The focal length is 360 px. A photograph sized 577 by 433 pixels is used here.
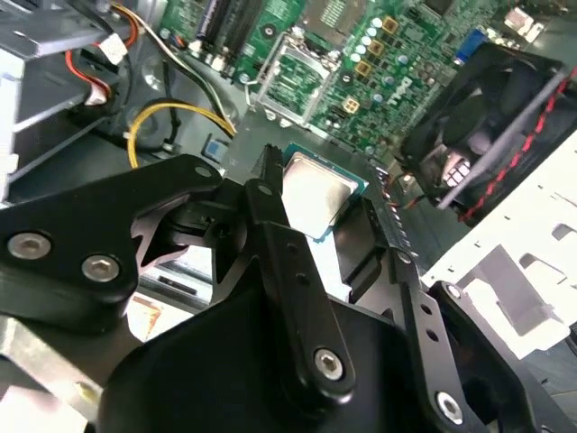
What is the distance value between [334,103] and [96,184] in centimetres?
26.4

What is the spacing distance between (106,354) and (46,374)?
0.012 metres

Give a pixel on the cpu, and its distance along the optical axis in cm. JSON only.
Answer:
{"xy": [311, 193], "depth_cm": 15.3}

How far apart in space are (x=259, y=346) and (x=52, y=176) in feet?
0.908

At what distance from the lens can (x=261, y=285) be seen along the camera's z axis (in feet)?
0.276

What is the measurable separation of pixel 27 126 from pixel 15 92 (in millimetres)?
41

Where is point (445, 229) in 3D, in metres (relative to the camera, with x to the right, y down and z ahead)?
(0.108, 0.011, 0.243)

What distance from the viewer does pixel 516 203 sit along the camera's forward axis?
0.187 m

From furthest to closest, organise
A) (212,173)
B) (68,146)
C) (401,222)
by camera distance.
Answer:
(68,146)
(401,222)
(212,173)

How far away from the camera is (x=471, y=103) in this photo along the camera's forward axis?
22.4cm

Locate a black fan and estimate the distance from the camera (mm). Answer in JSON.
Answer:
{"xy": [487, 126], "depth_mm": 208}

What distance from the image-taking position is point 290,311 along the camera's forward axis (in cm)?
7.1

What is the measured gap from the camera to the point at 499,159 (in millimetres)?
188

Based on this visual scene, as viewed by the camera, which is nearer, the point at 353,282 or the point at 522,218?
the point at 353,282

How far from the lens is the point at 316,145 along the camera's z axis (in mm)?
320

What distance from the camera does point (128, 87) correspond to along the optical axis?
31.4 centimetres

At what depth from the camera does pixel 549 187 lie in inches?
7.11

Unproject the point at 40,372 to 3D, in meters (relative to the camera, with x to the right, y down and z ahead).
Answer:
(-0.045, 0.029, 0.064)
